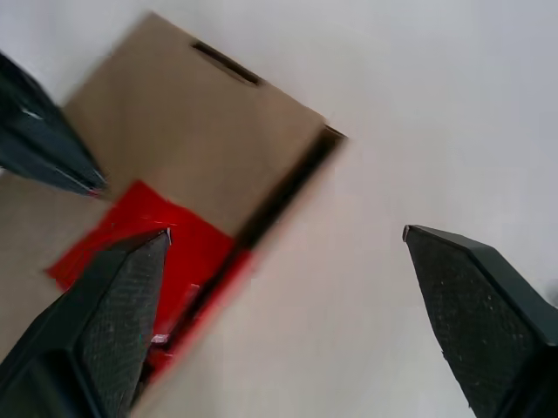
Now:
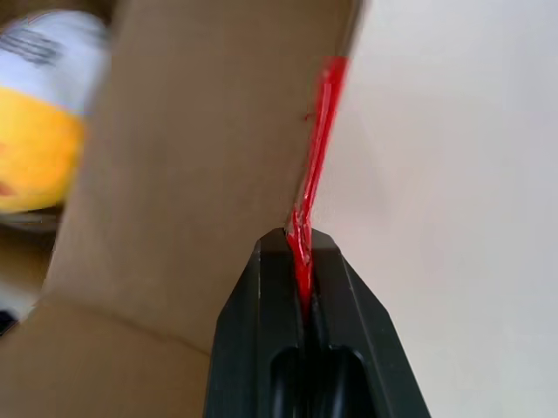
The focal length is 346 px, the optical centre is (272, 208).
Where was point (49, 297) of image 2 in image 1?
out of view
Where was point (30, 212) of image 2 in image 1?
out of view
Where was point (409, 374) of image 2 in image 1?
on the gripper
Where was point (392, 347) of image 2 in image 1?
on the gripper
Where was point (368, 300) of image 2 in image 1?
on the gripper
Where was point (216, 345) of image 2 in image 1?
on the gripper
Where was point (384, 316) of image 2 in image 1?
on the gripper
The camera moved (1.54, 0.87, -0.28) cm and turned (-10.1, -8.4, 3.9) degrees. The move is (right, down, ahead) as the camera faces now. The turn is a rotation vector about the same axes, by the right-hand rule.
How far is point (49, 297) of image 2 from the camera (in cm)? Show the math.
Same point in image 1: out of view, so can't triangulate
Depth by eye ≈ 15.0 cm
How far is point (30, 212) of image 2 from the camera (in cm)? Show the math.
Same point in image 1: out of view, so can't triangulate
Depth by eye ≈ 16.0 cm
